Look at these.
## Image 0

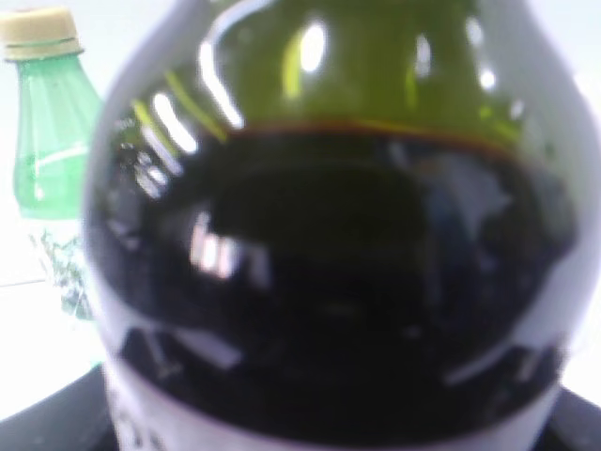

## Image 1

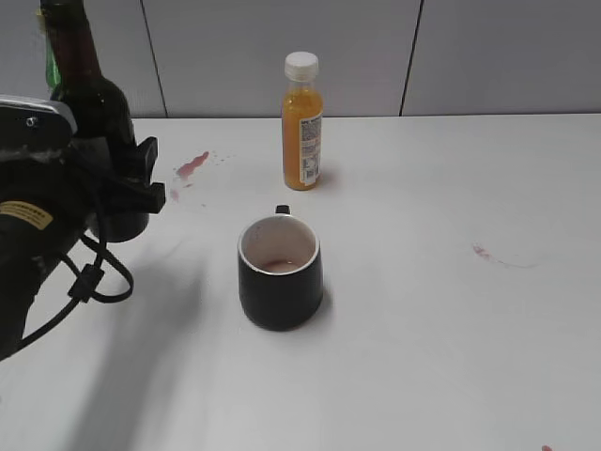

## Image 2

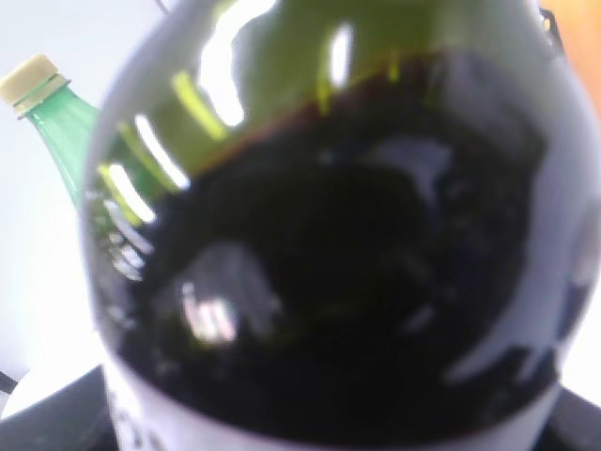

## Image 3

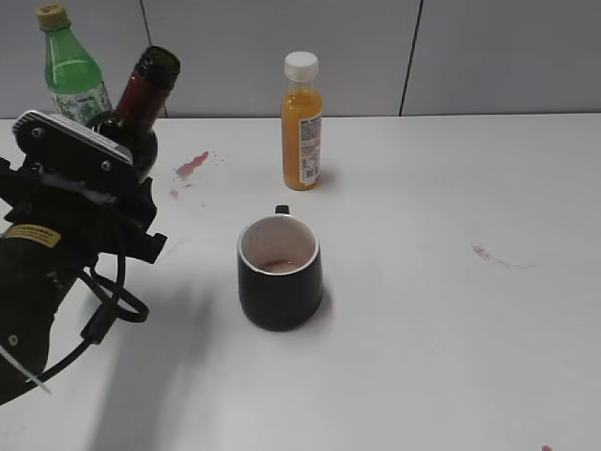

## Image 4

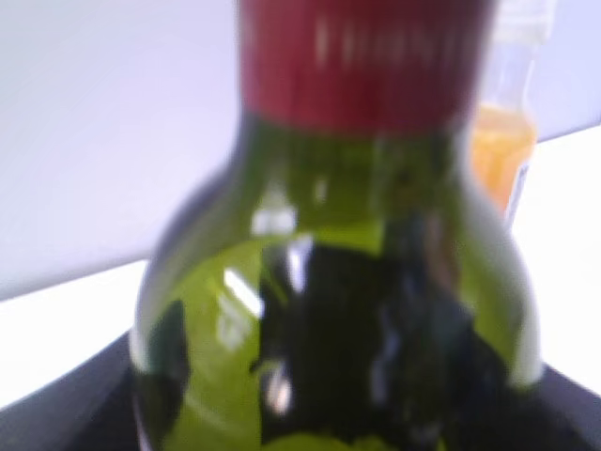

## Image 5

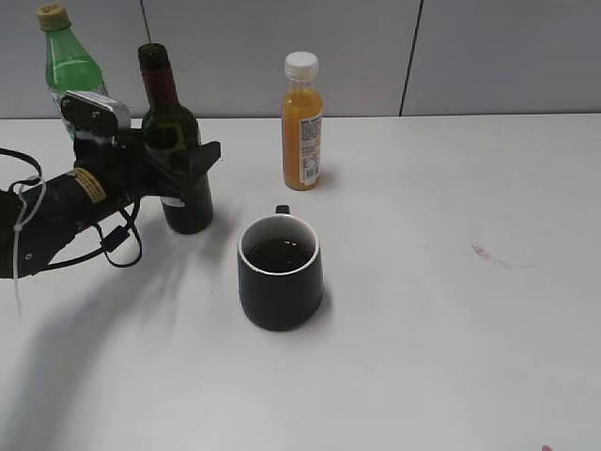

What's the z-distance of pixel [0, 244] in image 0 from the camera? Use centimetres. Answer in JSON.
{"answer_cm": 39.6}
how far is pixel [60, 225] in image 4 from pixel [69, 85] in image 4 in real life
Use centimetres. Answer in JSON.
{"answer_cm": 8.8}
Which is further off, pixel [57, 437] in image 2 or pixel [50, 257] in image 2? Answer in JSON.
{"answer": "pixel [50, 257] in image 2"}
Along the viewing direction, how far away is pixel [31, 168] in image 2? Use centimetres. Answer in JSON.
{"answer_cm": 40.8}
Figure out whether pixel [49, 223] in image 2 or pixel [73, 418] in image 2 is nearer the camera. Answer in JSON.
{"answer": "pixel [73, 418] in image 2"}
